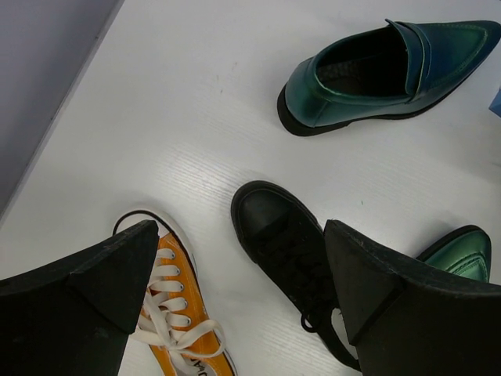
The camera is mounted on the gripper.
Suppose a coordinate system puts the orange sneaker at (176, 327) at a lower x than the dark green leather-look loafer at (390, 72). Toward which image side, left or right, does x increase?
Right

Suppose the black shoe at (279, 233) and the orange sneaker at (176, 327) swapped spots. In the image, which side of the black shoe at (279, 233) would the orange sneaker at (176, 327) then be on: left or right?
Right

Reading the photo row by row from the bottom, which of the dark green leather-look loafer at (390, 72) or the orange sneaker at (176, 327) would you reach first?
The orange sneaker

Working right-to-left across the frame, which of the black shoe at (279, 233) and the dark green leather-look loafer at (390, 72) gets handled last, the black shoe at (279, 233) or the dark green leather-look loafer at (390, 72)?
The black shoe

